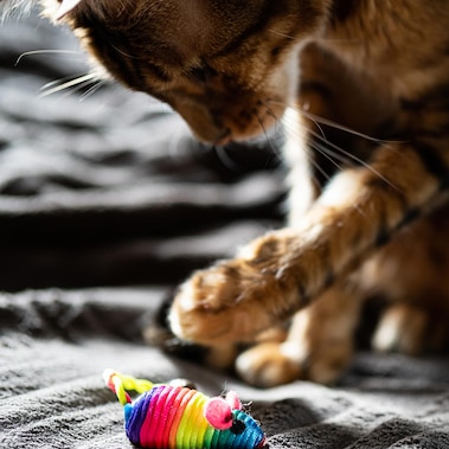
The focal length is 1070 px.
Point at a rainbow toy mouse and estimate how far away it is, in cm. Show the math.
Location: (184, 417)
Endpoints: (106, 384), (264, 438)
Size in pixels = √((264 - 106)² + (438 - 384)²) = 167 px
Actual size ≈ 5.5 cm
Distance from the camera = focal length × actual size / size in pixels = 1070 × 5.5 / 167 = 35.2 cm
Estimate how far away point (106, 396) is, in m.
0.386
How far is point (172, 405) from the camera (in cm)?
35.1
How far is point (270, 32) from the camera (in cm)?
41.1
